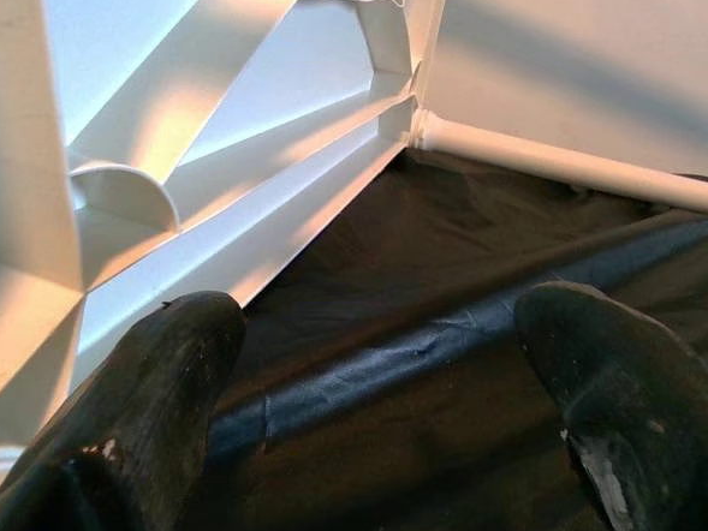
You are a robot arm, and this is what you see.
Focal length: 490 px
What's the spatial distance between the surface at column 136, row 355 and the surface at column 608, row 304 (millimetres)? 73
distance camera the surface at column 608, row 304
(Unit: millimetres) 79
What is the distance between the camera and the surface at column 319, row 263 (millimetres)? 270
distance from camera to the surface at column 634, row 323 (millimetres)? 73
